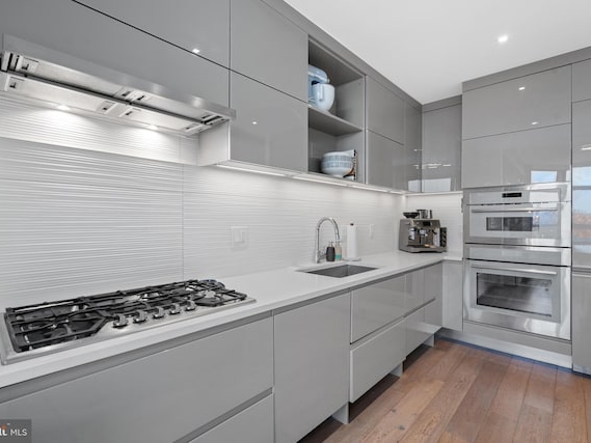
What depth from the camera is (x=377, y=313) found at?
76.2 inches

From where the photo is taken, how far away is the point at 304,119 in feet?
6.08

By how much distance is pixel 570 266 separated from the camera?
2.37 metres

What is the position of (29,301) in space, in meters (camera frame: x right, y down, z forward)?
(-0.99, 0.30, 1.11)

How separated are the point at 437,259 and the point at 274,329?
80.2 inches

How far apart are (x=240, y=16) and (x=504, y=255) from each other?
2746 mm

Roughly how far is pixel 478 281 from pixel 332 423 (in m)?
1.88

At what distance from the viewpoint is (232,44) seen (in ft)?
4.79

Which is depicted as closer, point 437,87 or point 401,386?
point 401,386

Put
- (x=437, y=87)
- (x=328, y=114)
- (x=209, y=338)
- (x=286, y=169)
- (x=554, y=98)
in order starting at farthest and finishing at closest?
1. (x=437, y=87)
2. (x=554, y=98)
3. (x=328, y=114)
4. (x=286, y=169)
5. (x=209, y=338)

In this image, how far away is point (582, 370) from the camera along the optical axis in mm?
2378

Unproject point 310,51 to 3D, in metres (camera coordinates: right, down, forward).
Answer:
(0.10, -1.19, 2.11)

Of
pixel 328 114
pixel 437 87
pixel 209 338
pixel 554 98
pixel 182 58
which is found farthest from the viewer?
pixel 437 87

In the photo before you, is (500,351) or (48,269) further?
(500,351)

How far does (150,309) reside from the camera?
104cm

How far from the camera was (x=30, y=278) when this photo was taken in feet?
3.67

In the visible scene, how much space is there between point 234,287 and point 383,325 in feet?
3.59

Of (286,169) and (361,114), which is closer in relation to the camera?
(286,169)

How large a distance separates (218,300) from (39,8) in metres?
1.12

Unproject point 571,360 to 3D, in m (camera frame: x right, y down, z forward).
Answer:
(2.17, 1.09, 2.40)

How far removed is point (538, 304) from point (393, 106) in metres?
2.10

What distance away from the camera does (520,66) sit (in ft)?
8.48

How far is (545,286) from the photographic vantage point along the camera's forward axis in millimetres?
2489
